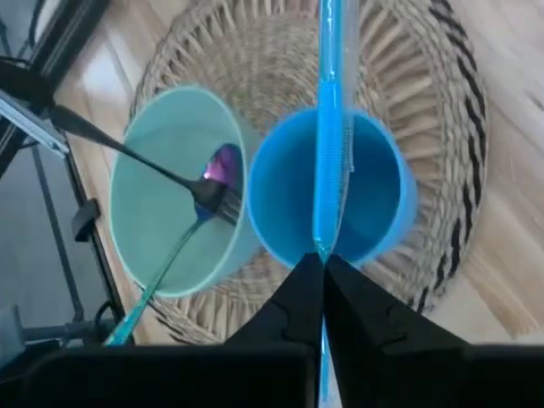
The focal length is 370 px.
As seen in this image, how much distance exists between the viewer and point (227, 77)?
1.126 feet

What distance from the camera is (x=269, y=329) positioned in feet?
0.206

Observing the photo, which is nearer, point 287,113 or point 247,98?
point 287,113

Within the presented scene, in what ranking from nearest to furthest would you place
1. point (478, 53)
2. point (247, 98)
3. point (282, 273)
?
point (478, 53), point (282, 273), point (247, 98)

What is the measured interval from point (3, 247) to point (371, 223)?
3.418 m

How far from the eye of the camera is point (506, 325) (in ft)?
0.660

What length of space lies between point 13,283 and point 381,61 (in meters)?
3.243

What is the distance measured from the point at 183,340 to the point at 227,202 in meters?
0.153

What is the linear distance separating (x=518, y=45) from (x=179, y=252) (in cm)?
27.1

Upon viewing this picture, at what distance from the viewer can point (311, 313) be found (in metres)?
0.069

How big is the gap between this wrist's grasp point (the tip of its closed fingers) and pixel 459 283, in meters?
0.149

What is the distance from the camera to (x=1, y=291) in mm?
2838

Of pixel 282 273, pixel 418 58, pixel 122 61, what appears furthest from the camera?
pixel 122 61

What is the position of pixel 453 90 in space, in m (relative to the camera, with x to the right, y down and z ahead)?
(0.115, -0.072, 0.227)

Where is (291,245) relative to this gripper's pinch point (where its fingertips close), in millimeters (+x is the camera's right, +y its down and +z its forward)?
(-5, 2, 77)

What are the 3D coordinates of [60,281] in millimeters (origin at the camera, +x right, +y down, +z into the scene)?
(-1317, 486, 2335)

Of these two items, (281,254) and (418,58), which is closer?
(281,254)

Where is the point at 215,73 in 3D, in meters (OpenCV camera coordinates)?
(-0.053, -0.125, 0.353)

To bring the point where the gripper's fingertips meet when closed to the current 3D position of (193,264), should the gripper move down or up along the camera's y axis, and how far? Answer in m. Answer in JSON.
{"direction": "down", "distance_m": 0.027}

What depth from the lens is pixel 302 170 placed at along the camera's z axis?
0.675ft

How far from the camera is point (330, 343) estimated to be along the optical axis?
91mm

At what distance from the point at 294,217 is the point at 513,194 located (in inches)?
5.03

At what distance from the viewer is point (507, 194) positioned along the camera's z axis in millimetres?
206

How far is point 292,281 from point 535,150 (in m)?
0.191

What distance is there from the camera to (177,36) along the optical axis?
0.391 meters

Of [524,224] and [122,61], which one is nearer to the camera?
[524,224]

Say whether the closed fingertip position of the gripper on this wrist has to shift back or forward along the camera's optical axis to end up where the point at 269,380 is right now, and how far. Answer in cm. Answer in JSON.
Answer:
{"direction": "back", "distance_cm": 7.3}
